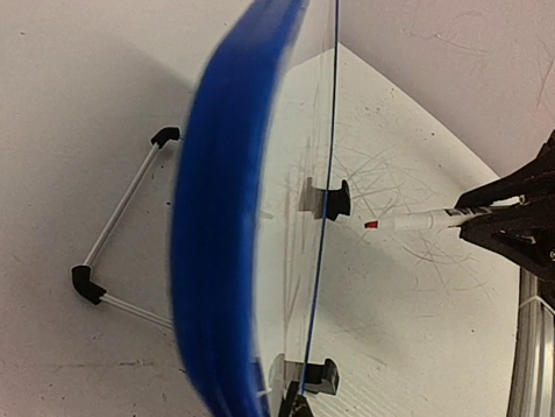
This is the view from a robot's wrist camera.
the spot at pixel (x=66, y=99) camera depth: 30.0 cm.
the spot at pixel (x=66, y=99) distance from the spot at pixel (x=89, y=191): 10.4 cm.
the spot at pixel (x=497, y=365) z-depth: 32.7 cm.
